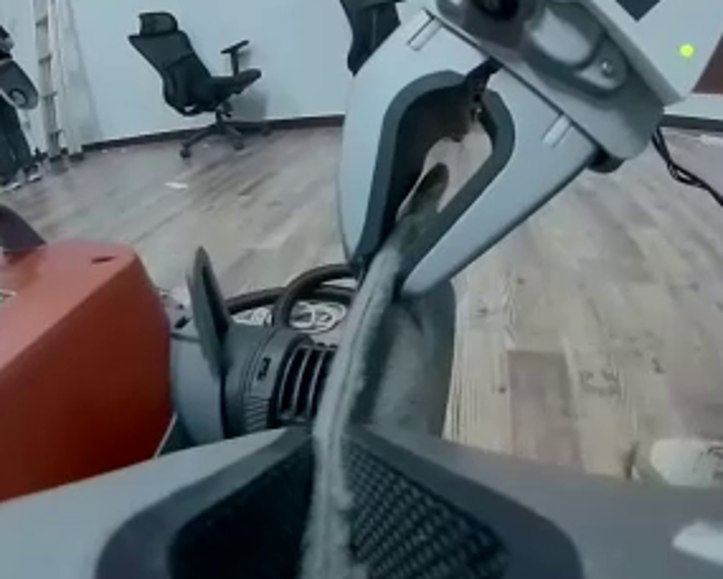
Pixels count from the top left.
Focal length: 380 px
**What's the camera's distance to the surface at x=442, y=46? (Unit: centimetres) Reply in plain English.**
The camera is 13.5 cm from the surface at x=442, y=46.

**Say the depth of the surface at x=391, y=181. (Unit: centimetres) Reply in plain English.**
Roughly 15.6 cm from the viewpoint.

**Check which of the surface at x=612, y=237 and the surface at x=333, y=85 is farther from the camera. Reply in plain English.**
The surface at x=333, y=85 lies farther out.

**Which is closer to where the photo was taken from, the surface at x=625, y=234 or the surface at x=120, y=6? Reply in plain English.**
Going with the surface at x=625, y=234.

